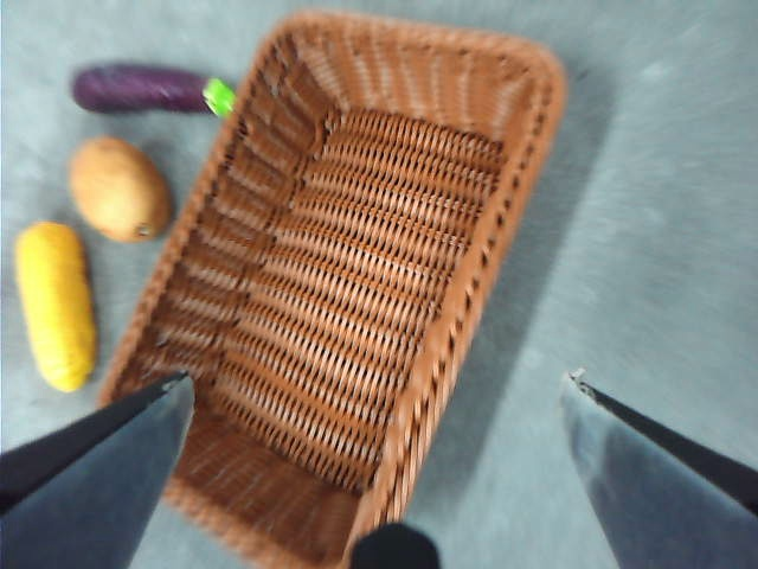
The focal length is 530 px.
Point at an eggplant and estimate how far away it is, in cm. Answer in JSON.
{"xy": [114, 88], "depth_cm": 41.4}
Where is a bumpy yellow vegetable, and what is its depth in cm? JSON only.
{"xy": [51, 272], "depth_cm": 39.1}
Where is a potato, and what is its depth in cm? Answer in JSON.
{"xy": [120, 190], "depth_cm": 36.7}
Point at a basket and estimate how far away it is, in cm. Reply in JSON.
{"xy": [320, 285], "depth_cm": 34.1}
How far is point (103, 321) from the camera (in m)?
0.41
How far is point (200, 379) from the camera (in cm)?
35.1
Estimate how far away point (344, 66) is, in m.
0.34
